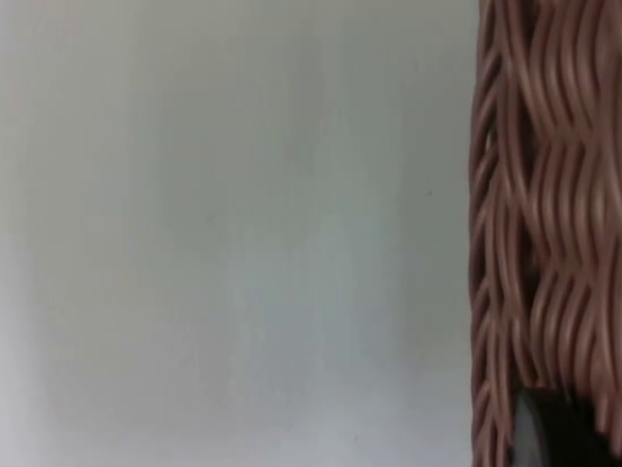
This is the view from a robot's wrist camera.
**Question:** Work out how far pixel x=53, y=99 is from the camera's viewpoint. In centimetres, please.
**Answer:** 20.0

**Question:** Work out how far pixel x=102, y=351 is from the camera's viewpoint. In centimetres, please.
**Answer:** 21.5

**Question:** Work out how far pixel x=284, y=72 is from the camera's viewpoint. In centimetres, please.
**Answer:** 23.3

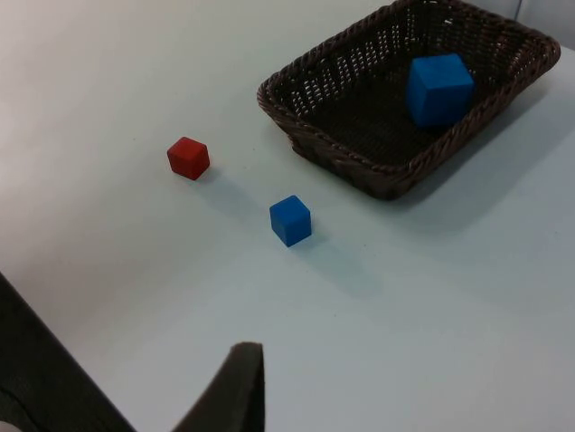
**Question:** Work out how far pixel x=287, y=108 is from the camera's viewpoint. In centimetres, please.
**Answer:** 57.5

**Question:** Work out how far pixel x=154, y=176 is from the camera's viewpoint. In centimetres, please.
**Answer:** 57.0

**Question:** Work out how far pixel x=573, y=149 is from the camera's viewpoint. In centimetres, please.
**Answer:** 57.7

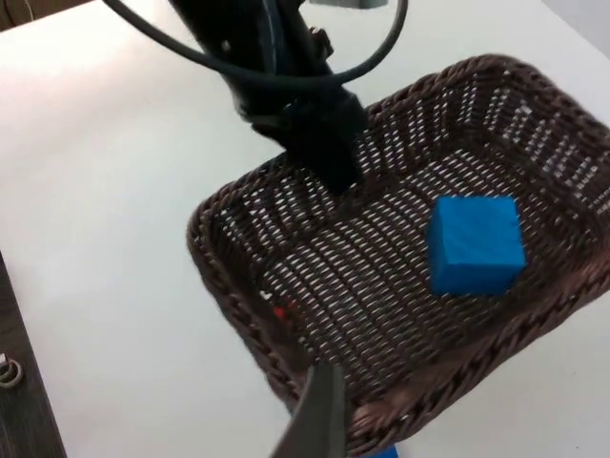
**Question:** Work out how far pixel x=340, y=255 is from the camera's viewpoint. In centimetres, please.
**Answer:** 47.0

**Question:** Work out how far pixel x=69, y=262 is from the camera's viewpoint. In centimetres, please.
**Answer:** 54.9

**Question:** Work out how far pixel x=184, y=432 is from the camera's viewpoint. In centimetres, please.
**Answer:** 47.0

